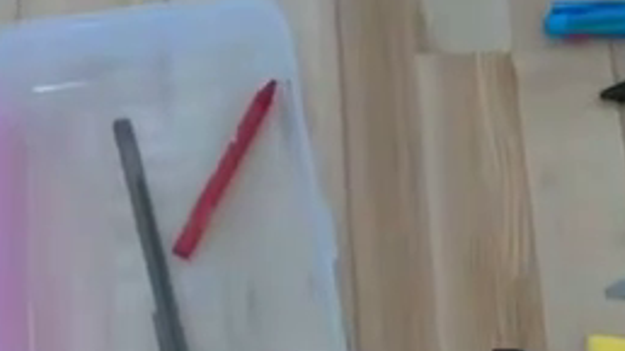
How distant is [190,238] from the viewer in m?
0.33

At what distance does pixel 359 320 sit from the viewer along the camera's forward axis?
320 millimetres

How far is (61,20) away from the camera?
33.4 centimetres

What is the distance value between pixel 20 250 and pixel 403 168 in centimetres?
16.5

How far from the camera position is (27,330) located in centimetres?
31.8

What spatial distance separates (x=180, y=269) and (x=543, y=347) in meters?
0.15

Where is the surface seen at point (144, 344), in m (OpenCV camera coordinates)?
(-0.068, 0.070, 0.317)

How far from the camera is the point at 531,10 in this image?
368 mm

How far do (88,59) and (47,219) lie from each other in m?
0.07

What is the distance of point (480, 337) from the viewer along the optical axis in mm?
314

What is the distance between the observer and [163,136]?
0.35 meters

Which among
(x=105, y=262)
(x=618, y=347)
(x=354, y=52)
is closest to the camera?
(x=618, y=347)

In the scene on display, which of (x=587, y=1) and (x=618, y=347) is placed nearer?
(x=618, y=347)

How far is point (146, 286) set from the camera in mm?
326

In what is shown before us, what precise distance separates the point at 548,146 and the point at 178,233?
16.5 cm

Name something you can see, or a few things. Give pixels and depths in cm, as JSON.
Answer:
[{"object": "red crayon", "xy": [226, 170], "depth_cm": 34.1}, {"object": "grey pencil", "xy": [156, 272], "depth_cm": 32.8}]

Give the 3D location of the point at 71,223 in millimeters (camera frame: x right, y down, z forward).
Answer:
(-102, 21, 337)
